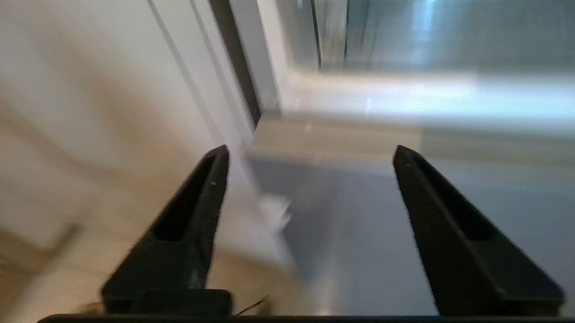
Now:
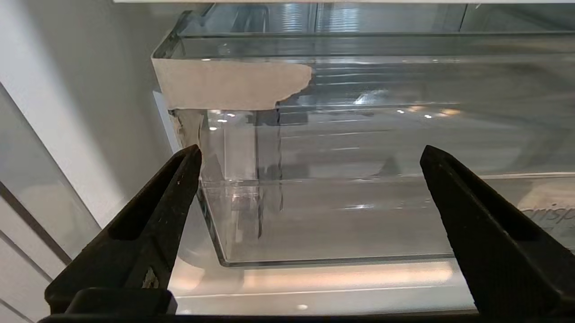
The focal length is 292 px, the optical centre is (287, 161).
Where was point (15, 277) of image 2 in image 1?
[207, 84]
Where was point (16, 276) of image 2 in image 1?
[208, 82]
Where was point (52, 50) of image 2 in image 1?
out of view
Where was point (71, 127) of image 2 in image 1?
out of view
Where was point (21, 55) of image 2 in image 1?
out of view
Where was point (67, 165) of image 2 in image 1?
out of view
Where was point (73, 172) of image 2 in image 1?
out of view
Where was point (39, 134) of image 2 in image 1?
out of view
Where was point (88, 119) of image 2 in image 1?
out of view
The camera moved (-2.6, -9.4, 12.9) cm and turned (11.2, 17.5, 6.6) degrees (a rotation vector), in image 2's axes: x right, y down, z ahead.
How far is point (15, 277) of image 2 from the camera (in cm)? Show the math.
Same point in image 1: (207, 84)
Lens distortion: small
Corrected for the turn = (207, 84) rotated by (-11.2, -17.5, -6.6) degrees = (97, 152)
Shift in y = 152 - 277 = -125 px
Pixels from centre = 152 - 161 = -9 px
Depth = (focal length × move down - pixels from centre × move ahead) / shift = (292 × (-9.4) - (-9) × 12.9) / (-125) = (-2744.8 - (-116.1)) / (-125) = -2628.7 / (-125) = 21.0 cm
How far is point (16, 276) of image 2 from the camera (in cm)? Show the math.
Same point in image 1: (208, 82)
Lens distortion: small
Corrected for the turn = (208, 82) rotated by (-11.2, -17.5, -6.6) degrees = (98, 150)
Shift in y = 150 - 276 = -126 px
Pixels from centre = 150 - 161 = -11 px
Depth = (focal length × move down - pixels from centre × move ahead) / shift = (292 × (-9.4) - (-11) × 12.9) / (-126) = (-2744.8 - (-141.9)) / (-126) = -2602.9 / (-126) = 20.7 cm
